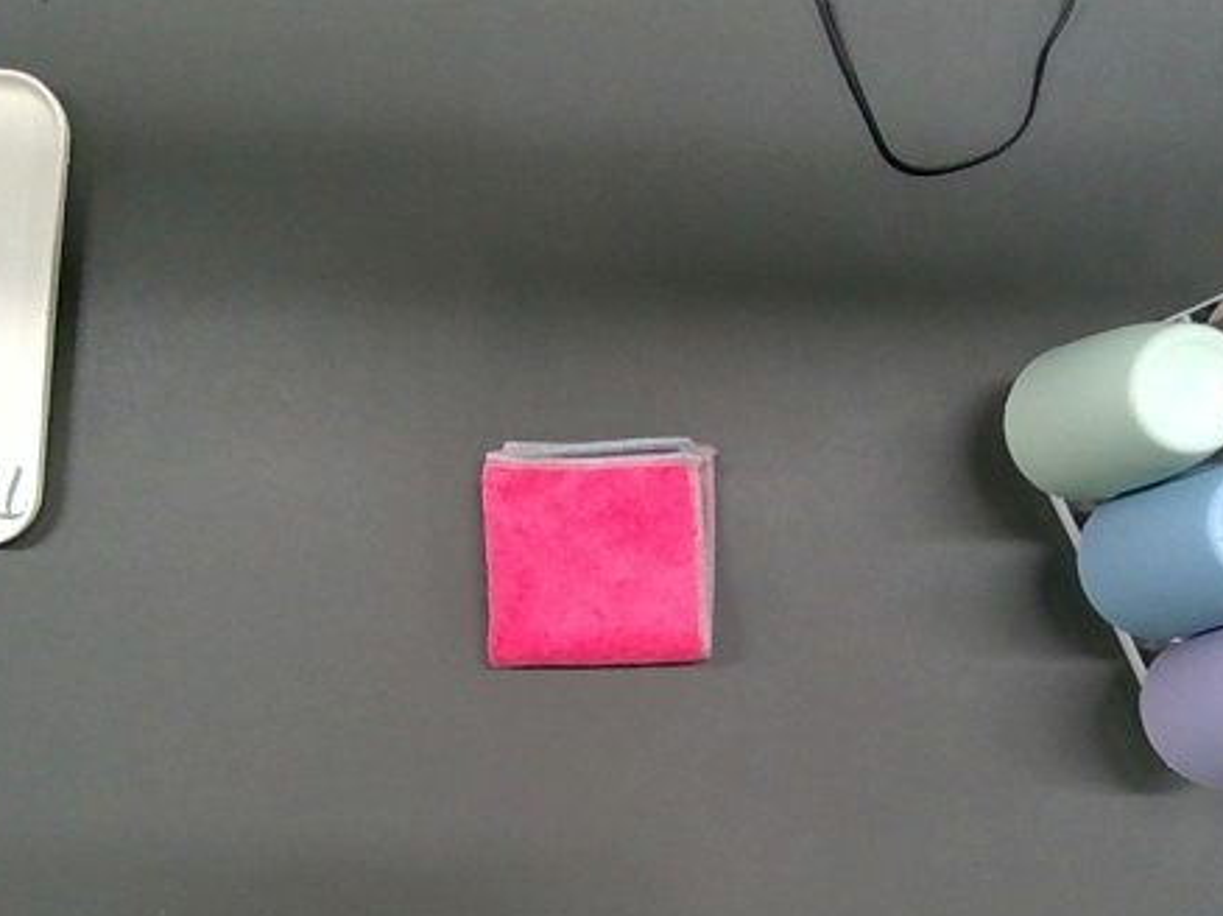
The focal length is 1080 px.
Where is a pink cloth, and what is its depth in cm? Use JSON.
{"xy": [598, 529], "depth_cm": 58.4}
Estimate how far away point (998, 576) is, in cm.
59.3
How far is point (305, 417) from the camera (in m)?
0.61
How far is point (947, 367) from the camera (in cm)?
58.9
